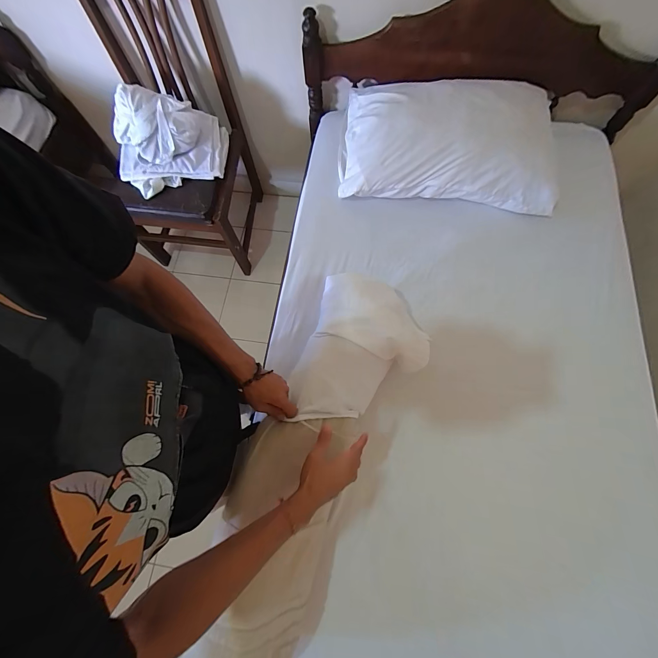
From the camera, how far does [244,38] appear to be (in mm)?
1308

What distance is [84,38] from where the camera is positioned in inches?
45.98

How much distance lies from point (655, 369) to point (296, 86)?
74.38 inches

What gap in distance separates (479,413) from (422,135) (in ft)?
2.605

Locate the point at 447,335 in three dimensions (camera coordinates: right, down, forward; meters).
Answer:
(0.335, 0.018, 0.866)

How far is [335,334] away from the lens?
0.666 metres

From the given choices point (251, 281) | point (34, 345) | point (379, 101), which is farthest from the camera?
point (251, 281)

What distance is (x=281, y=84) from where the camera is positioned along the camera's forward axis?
148.3 cm

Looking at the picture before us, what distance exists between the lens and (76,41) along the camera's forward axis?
118.0 centimetres

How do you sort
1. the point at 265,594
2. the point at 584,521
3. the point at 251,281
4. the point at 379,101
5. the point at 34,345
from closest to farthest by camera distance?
the point at 34,345 → the point at 265,594 → the point at 584,521 → the point at 379,101 → the point at 251,281

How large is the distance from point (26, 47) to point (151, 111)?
729mm

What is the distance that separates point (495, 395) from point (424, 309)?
297 millimetres

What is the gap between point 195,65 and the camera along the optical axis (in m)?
1.172

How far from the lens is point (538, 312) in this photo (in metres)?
0.828

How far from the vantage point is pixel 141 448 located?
28.0cm

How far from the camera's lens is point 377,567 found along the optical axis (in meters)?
0.692

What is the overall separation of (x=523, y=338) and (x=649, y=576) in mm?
512

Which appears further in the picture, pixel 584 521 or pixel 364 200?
pixel 364 200

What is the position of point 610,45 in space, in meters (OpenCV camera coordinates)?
(0.812, -0.819, 0.888)

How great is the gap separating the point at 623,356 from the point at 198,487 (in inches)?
38.69

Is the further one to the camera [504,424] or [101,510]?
[504,424]

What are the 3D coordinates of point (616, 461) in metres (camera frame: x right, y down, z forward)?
(0.640, 0.296, 0.685)
